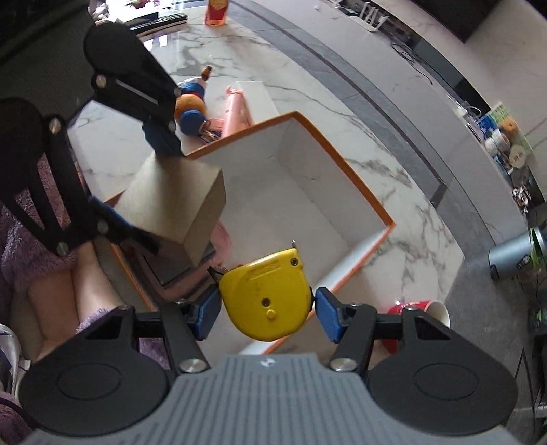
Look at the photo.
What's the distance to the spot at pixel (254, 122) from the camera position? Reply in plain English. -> By my estimate, the spot at pixel (254, 122) is 41.1 centimetres from the camera.
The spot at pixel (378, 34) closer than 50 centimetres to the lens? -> no
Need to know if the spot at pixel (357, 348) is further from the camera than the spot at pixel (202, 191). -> no
